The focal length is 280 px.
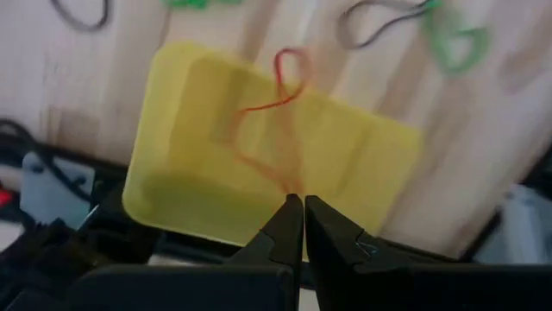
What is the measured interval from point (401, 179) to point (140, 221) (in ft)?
0.797

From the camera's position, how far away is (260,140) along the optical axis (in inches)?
9.84

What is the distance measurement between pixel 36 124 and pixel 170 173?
111 mm

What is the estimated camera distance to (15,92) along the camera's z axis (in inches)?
8.40

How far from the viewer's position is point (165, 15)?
20.6 centimetres

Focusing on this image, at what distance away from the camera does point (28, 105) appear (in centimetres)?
21.8

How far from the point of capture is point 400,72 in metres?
0.244

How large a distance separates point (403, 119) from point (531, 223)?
173 millimetres

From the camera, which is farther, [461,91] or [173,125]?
[461,91]

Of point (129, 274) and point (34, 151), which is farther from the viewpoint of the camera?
point (34, 151)

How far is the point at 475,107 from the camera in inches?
10.47

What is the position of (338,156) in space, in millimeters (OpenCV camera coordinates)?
(57, -1, 265)

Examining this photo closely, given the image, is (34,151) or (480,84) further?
(480,84)

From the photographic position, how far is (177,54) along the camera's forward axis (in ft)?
0.712

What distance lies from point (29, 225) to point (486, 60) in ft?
1.386

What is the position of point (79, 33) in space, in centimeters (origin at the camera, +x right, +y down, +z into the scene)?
(-14.6, -9.2, 20.4)

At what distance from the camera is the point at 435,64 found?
0.245m
